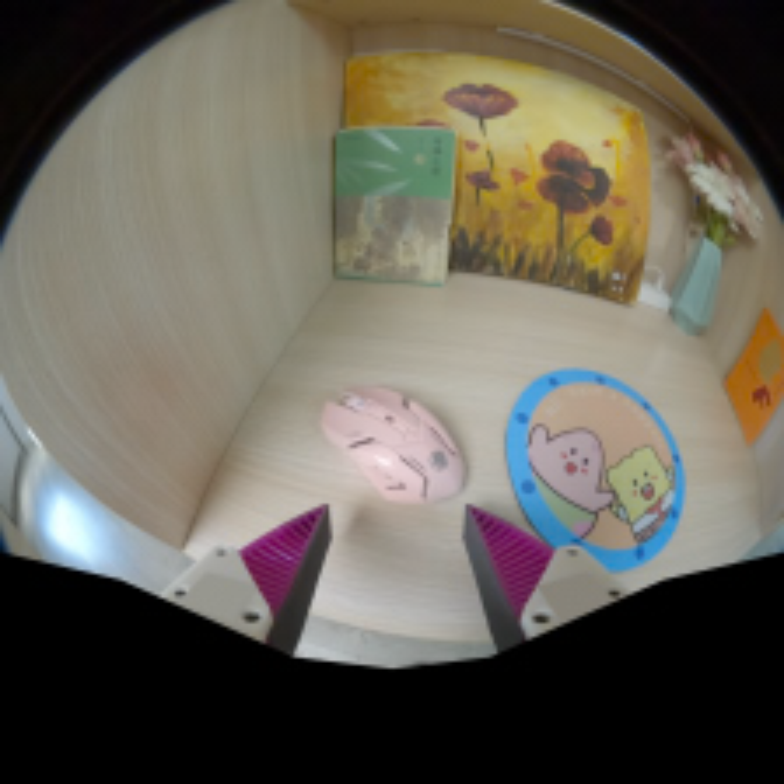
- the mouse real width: 0.063 meters
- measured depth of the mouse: 0.206 meters
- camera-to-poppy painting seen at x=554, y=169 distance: 0.302 meters
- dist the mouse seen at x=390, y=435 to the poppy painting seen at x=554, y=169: 0.432 meters
